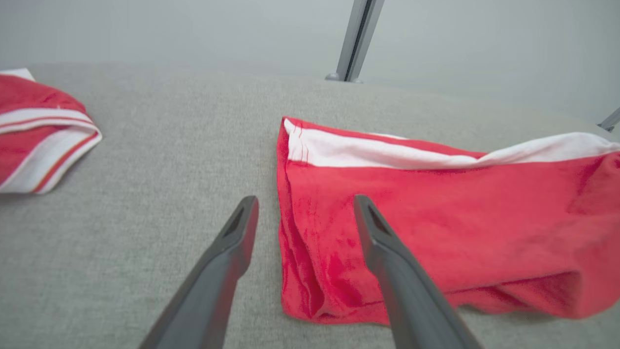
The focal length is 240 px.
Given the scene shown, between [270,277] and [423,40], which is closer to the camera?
[270,277]

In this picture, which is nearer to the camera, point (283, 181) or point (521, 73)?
point (283, 181)

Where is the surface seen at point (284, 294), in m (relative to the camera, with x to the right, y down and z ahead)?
(-0.014, 0.065, 0.128)

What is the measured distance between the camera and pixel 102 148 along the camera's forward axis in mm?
189

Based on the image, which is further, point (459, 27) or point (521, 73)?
point (521, 73)

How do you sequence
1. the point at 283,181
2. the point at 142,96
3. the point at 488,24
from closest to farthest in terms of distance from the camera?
the point at 283,181, the point at 142,96, the point at 488,24

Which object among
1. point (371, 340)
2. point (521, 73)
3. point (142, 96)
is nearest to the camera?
point (371, 340)

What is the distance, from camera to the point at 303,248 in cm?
14.3

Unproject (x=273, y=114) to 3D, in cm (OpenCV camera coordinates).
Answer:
(-3.8, -6.3, 25.6)

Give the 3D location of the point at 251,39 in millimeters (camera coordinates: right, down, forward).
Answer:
(-139, -321, 583)

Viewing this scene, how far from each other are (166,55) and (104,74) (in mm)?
366

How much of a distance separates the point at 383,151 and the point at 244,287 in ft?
0.462

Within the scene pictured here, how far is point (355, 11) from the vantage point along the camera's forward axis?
1.847ft

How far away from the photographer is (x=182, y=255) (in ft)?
0.460

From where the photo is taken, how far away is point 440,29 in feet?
1.925

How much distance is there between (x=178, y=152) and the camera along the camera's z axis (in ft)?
0.646

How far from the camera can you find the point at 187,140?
208mm

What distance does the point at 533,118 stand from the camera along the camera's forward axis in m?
0.382

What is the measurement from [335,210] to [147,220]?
0.400ft

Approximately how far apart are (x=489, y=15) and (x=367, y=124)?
0.571 meters

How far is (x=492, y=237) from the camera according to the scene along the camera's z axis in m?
0.158

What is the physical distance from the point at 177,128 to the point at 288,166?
0.372 ft

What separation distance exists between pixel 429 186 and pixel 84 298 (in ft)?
0.756
